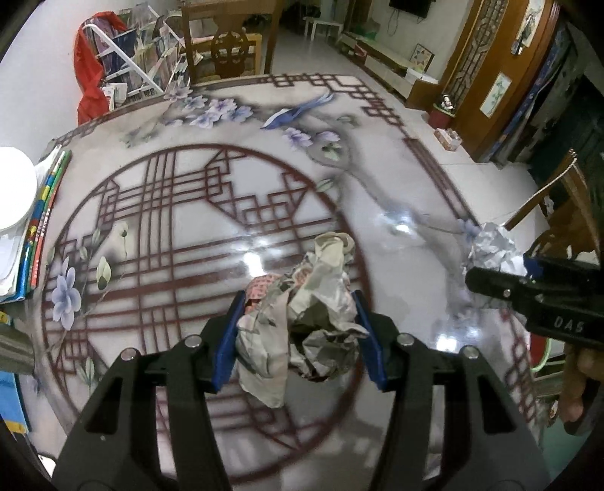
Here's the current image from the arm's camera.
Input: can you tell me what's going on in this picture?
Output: a black gripper with blue pads is at a crumpled piece of paper over a table decorated with flowers, a bird and lattice patterns, while another gripper with a hand near it is off to the right.
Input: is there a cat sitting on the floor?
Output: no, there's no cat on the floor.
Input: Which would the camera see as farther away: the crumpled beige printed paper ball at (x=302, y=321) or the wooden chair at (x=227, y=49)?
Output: wooden chair
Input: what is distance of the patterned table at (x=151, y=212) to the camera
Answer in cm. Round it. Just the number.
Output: 24
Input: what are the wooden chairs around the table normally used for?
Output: they're normally used for sitting on.
